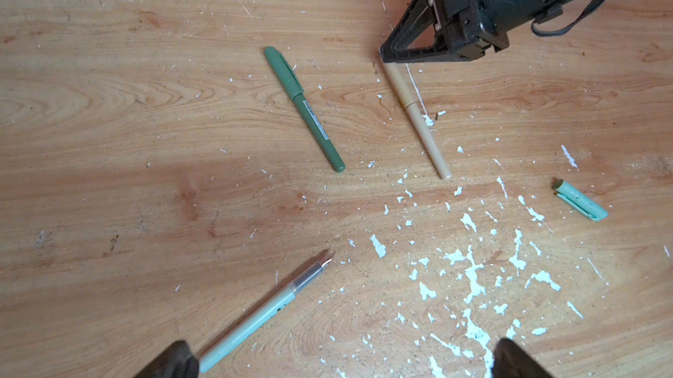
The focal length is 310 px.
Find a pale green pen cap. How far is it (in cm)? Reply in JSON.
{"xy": [579, 201], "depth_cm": 32.7}
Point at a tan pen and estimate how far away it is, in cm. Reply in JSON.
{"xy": [394, 76], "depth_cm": 33.5}
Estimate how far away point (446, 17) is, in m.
0.251
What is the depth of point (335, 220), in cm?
27.7
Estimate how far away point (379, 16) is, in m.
0.364
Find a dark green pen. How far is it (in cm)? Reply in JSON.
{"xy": [275, 59], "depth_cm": 30.4}
